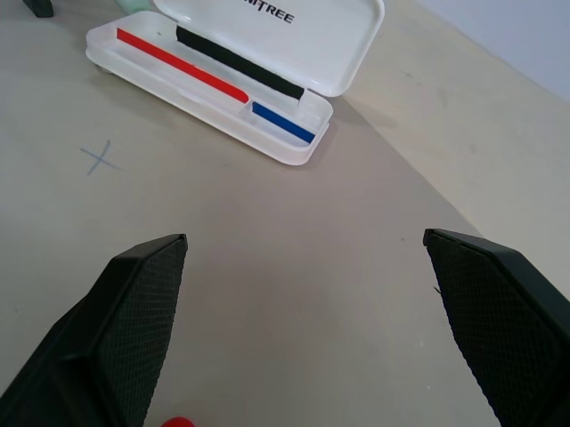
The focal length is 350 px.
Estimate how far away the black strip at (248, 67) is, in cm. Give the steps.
Actual span ≈ 12.3 cm
Edges: (176, 32), (301, 94)
Apparent span = √((301 - 176)² + (94 - 32)²) = 140 px
Distance = focal length × actual span / apparent span = 350 × 12.3 / 140 = 30.8 cm
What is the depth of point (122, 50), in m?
0.27
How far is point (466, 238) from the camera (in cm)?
8.6
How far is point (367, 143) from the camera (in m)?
0.32
